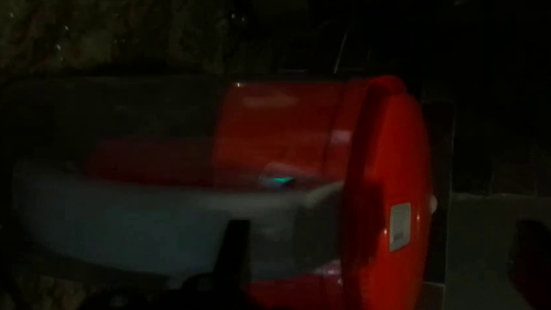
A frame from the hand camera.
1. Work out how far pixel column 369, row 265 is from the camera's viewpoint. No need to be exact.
20 centimeters.
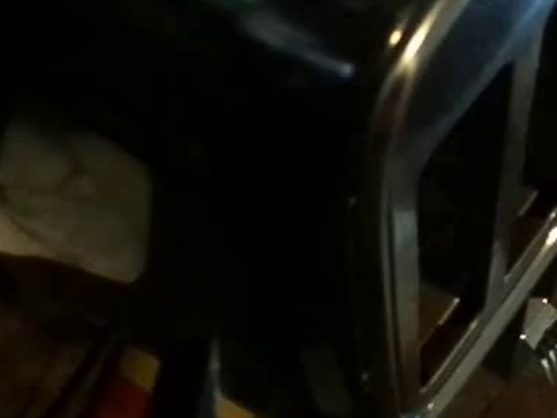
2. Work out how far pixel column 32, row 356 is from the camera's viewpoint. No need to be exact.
47 centimeters.
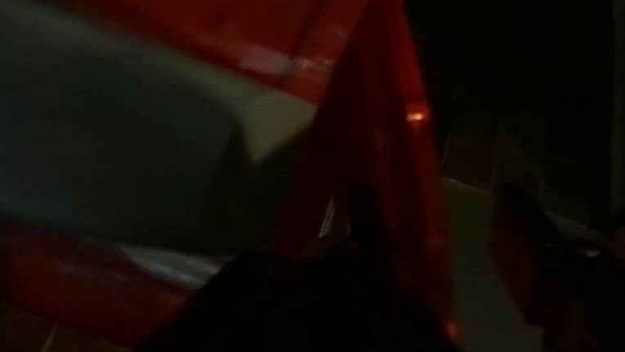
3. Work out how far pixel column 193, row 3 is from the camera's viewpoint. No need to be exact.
14 centimeters.
